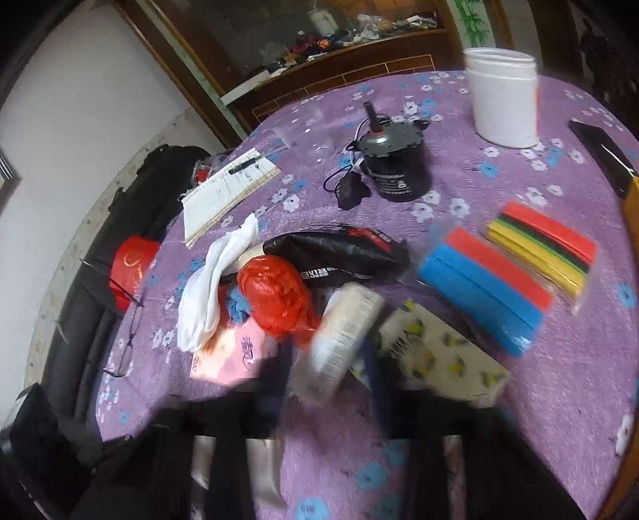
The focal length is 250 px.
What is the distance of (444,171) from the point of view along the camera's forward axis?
20.0cm

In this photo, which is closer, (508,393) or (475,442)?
(475,442)

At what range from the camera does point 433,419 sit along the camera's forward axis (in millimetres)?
63

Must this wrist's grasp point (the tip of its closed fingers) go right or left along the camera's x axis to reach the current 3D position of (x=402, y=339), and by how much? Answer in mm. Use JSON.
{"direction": "right", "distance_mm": 38}

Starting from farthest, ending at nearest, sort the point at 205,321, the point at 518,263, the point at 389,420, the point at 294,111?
the point at 294,111, the point at 205,321, the point at 518,263, the point at 389,420

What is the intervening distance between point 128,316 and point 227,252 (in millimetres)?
341

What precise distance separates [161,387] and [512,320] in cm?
31.0

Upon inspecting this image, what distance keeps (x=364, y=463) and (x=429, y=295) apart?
0.362ft

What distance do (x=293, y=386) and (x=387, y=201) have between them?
0.560ft

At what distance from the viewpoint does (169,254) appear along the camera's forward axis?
360 mm

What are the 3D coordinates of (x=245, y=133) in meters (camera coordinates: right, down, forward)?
(-0.528, -0.935, 1.355)

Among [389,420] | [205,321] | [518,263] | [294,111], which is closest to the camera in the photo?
[389,420]

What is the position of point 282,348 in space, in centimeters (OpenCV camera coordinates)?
(-2.0, 3.4, 11.2)

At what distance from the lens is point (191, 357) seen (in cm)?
20.8

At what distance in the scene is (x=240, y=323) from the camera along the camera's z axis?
168 millimetres

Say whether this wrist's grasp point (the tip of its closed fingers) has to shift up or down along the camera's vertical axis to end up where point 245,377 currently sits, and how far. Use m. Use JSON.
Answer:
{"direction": "down", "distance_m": 0.031}

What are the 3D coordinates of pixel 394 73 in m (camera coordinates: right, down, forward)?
(0.286, -0.838, 0.735)

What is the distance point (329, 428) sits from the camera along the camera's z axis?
0.128 m

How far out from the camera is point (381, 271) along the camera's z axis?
13.7 cm

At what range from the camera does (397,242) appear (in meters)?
0.168

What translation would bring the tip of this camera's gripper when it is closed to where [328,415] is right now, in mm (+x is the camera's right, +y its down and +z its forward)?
(1, 48, 4)

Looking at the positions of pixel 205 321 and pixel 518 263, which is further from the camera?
pixel 205 321

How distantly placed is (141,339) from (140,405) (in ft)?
0.340

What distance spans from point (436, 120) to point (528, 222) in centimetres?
21.6

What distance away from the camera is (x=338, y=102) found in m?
0.419

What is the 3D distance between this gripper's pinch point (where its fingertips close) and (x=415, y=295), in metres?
0.066

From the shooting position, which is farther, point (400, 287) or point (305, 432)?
point (400, 287)
